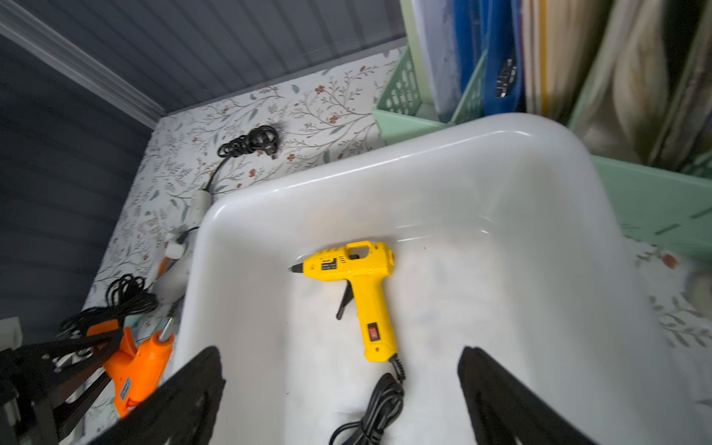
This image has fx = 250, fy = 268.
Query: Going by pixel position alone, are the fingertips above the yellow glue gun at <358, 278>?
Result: no
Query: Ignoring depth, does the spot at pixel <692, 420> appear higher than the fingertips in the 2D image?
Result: no
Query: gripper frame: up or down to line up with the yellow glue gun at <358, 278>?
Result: down
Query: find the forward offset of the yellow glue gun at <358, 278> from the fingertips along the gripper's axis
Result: 0.151 meters
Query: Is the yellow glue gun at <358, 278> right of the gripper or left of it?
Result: right
